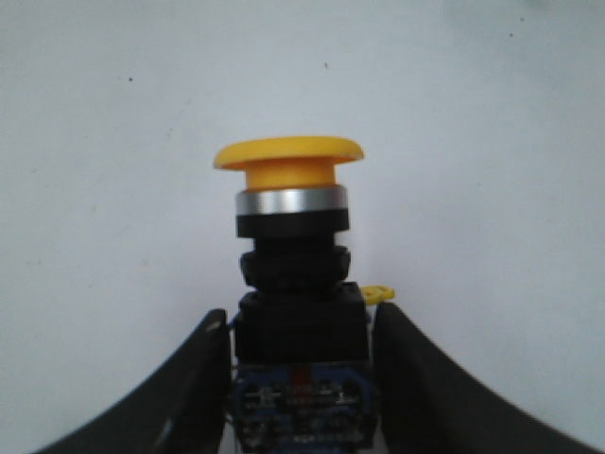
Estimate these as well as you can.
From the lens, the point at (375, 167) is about 166 millimetres away.
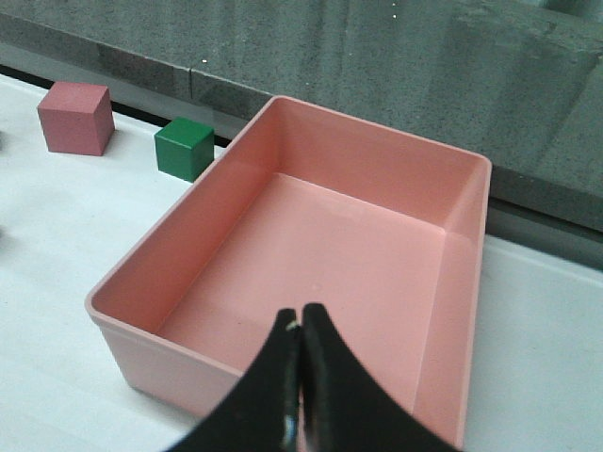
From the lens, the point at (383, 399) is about 73 millimetres away.
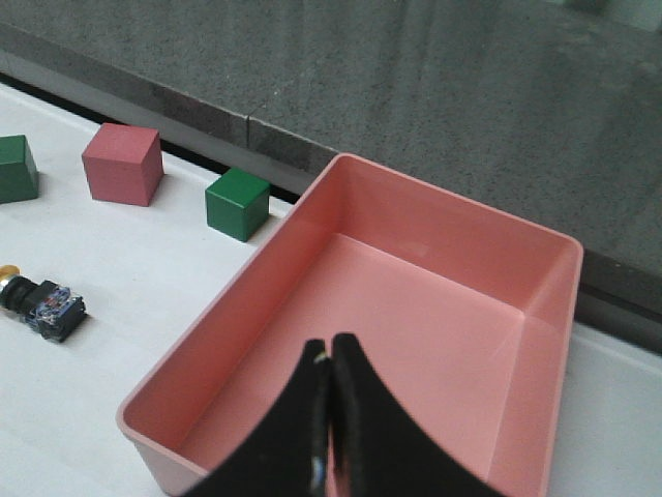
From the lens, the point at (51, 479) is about 352 millimetres away.
